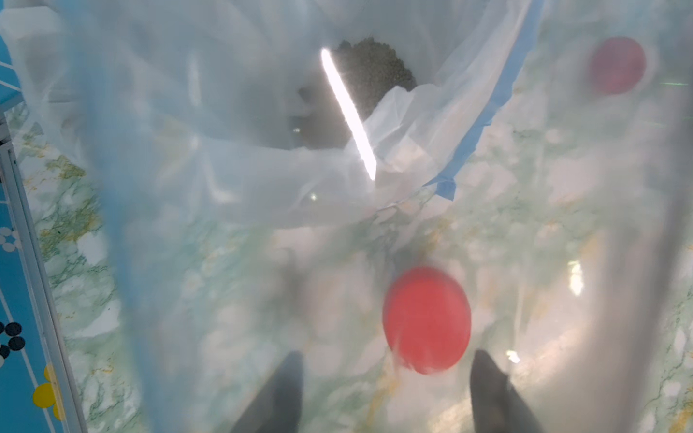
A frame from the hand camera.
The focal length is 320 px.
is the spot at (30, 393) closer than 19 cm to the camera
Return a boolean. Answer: false
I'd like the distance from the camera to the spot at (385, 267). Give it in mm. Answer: ~378 mm
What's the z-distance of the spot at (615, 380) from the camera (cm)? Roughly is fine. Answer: ~32 cm
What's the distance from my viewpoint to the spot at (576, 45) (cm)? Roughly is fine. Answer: ~35 cm
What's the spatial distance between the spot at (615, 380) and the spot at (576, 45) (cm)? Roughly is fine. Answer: ~35 cm
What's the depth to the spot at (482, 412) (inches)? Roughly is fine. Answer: ~3 in
